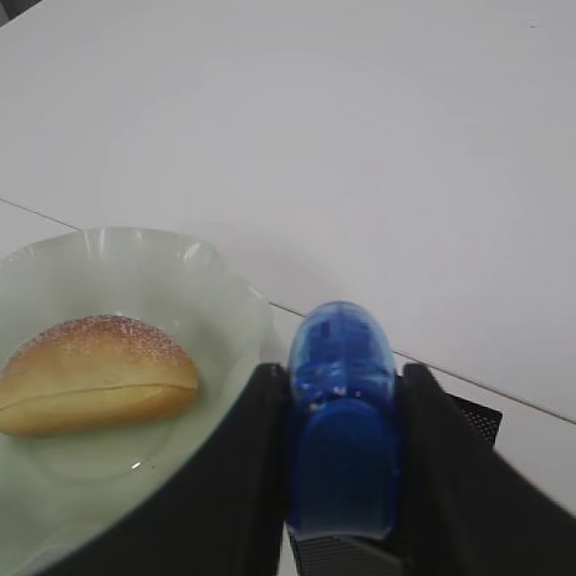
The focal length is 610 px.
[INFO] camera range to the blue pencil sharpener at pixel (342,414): 9.4cm
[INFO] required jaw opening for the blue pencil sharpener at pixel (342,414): 1.7cm
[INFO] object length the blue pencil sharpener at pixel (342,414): 4.1cm
